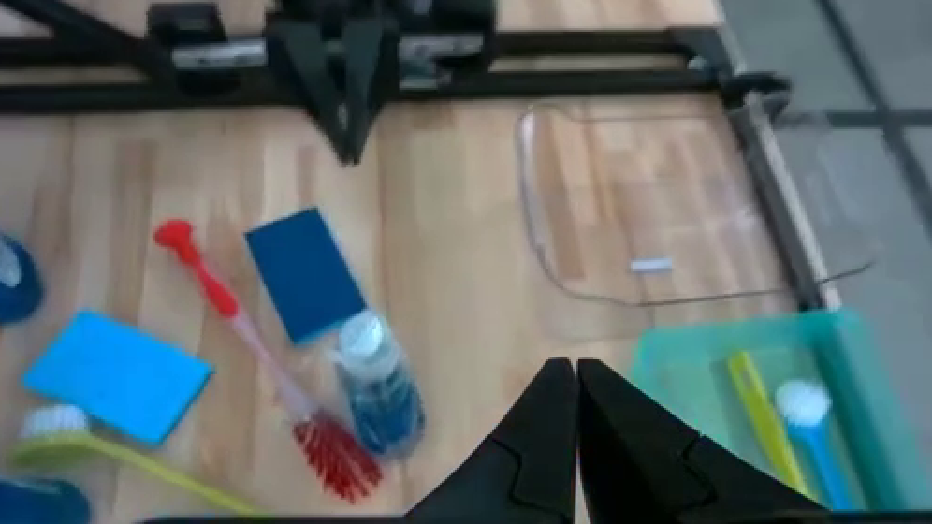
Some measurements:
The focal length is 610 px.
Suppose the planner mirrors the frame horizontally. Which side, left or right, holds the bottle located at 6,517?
right
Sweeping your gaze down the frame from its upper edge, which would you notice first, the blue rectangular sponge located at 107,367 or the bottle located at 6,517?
the blue rectangular sponge
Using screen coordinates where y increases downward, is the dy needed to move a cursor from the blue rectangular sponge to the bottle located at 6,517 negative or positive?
positive
